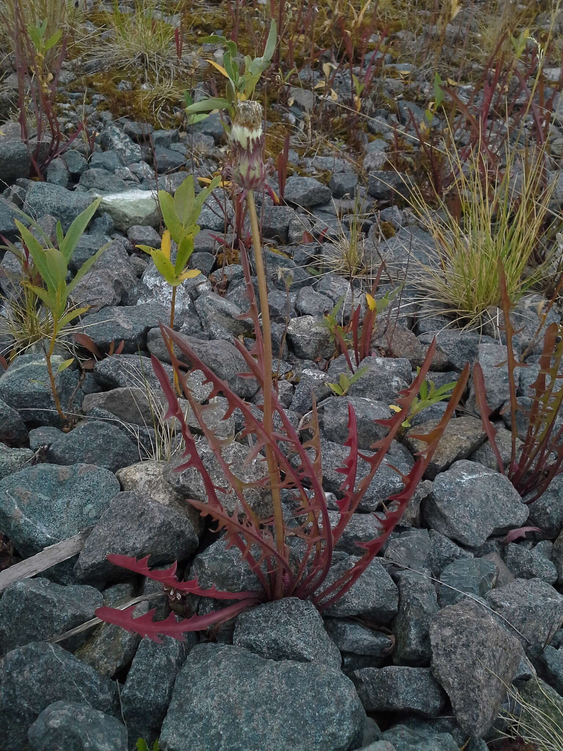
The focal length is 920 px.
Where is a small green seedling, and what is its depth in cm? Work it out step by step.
Location: (56, 279)
Opposite edges: (61, 225), (61, 419)
Span in pixels = 419 - 225 = 194 px
True span ≈ 12.6 cm
Distance = focal length · true span / span in pixels = 920 · 12.6 / 194 = 59.8 cm
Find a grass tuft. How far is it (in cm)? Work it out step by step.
Location: (485, 235)
Opposite edges: (449, 311), (528, 152)
Span in pixels = √((528 - 449)² + (311 - 152)²) = 178 px
True span ≈ 16.0 cm
Distance = focal length · true span / span in pixels = 920 · 16.0 / 178 = 82.7 cm
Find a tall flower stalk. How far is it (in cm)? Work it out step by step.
Location: (279, 457)
Opposite edges: (257, 104), (275, 596)
Span in pixels = √((275 - 257)² + (596 - 104)²) = 492 px
True span ≈ 25.6 cm
Distance = focal length · true span / span in pixels = 920 · 25.6 / 492 = 47.9 cm
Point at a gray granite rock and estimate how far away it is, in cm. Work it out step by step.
Location: (484, 658)
Opposite edges: (462, 601), (484, 733)
Span in pixels = √((484 - 462)² + (733 - 601)²) = 134 px
True span ≈ 6.9 cm
Distance = focal length · true span / span in pixels = 920 · 6.9 / 134 = 47.4 cm
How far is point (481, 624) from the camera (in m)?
0.48
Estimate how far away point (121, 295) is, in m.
0.78
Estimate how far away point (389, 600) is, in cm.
51.6
